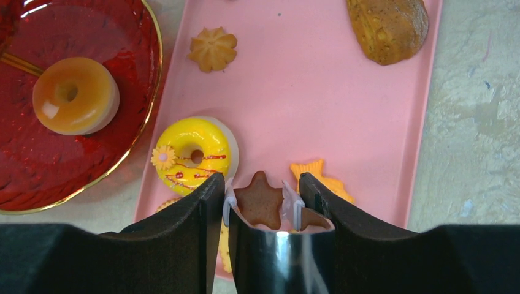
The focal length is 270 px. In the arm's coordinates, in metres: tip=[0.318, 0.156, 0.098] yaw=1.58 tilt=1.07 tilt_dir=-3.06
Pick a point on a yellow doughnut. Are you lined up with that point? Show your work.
Yellow doughnut: pixel (75, 91)
Going straight down, the gripper lands at: (274, 185)
Gap right in the image ≈ -0.164 m
Gap up in the image ≈ 0.078 m
Image right, in the arm's axes = (cos(yaw), sin(yaw)) = (cos(1.58), sin(1.58)) = (-0.009, 1.000)
Image up, in the arm's axes = (-sin(yaw), cos(yaw)) = (-1.000, -0.009)
Move = gap right · image right + gap up · image up = -0.164 · (-0.009, 1.000) + 0.078 · (-1.000, -0.009) = (-0.077, -0.165) m
New position = tip + move = (0.318, 0.156) + (-0.077, -0.165) = (0.241, -0.009) m
Distance to move = √((-0.077)² + (-0.165)²) = 0.182 m
Lined up (within 0.02 m)? 0.182 ≥ 0.02, so no
